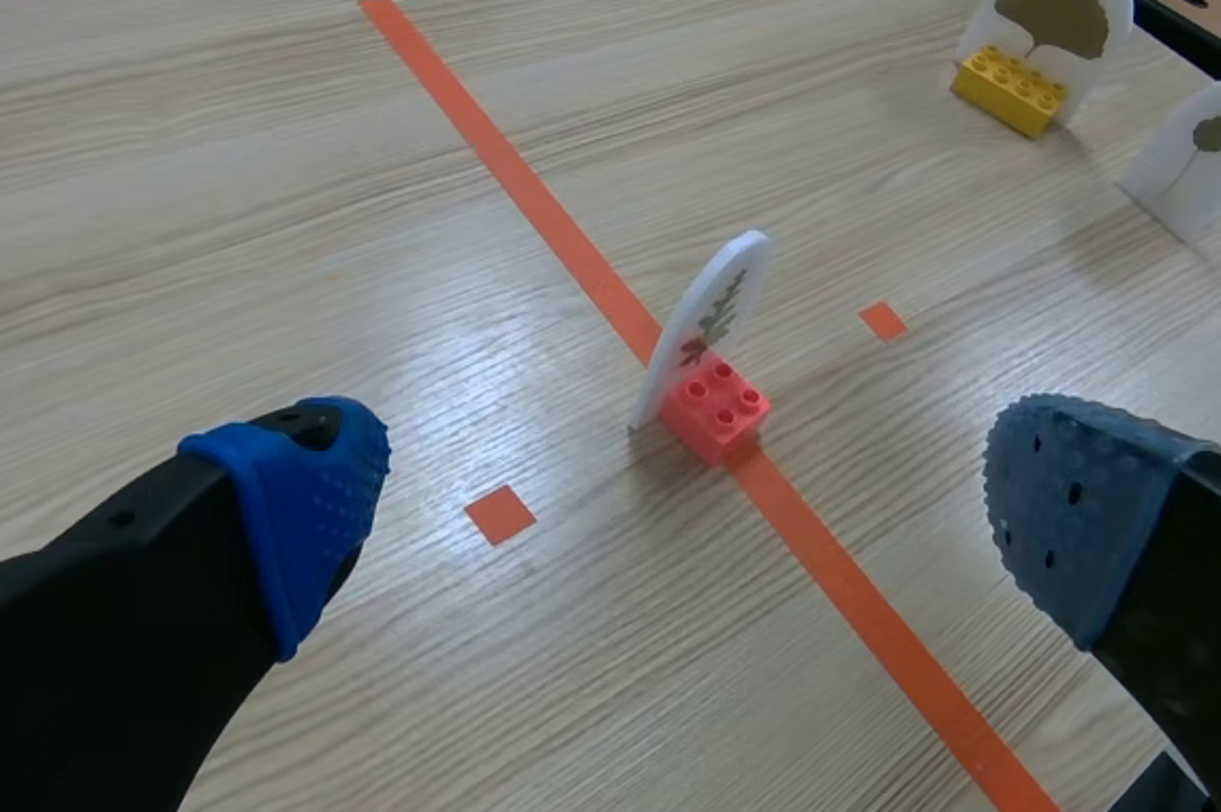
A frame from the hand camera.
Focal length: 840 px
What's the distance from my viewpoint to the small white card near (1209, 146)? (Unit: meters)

0.474 meters

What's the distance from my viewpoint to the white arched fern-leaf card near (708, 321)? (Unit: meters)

0.315 meters

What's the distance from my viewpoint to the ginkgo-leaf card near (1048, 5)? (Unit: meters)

0.513 meters

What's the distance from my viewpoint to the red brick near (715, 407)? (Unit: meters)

0.343 meters

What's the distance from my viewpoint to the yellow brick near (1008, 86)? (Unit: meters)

0.528 meters

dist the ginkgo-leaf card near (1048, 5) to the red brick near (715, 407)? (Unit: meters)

0.375 meters

